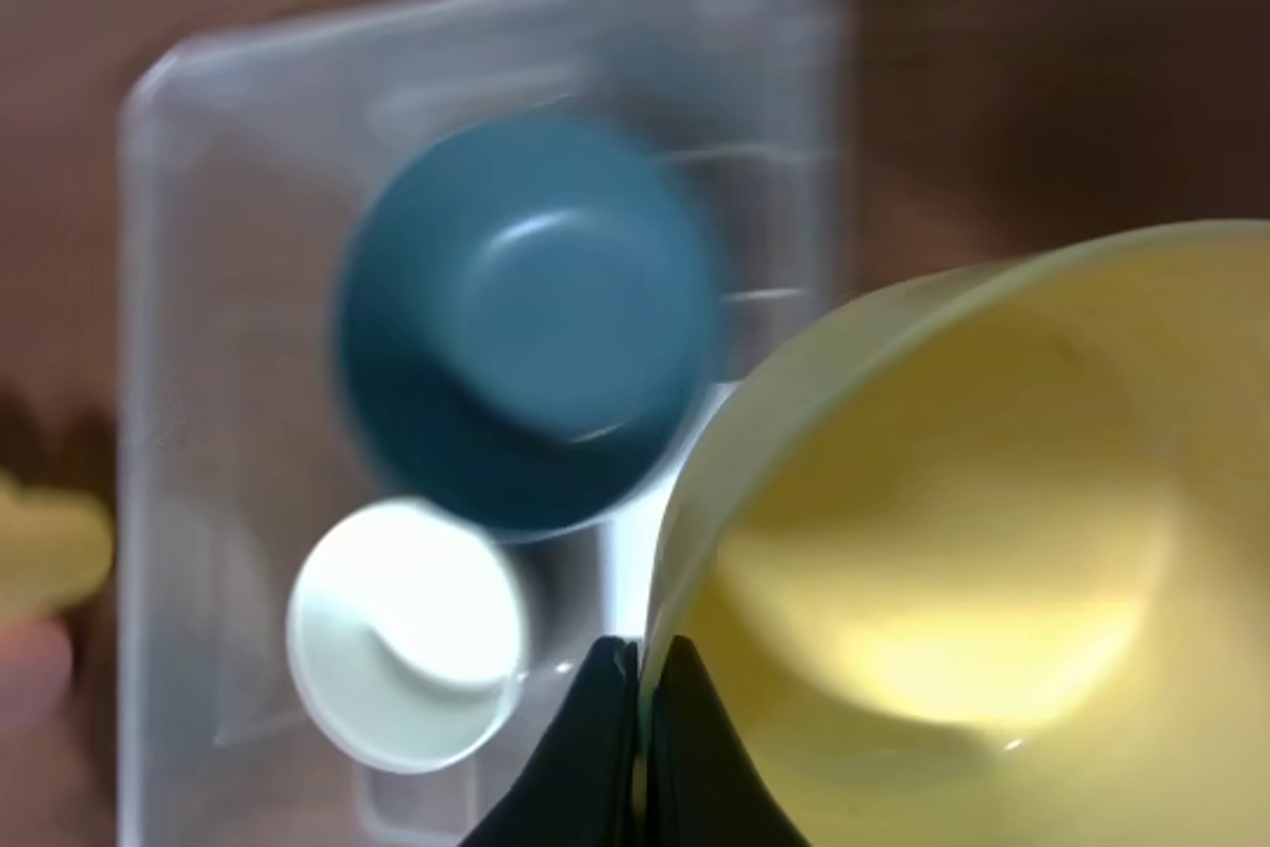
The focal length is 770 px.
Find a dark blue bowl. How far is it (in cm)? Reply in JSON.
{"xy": [530, 332], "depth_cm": 36.5}
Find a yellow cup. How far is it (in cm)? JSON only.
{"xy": [1026, 575], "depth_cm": 14.1}
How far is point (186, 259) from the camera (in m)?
0.32
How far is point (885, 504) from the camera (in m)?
0.14
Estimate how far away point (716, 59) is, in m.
0.38
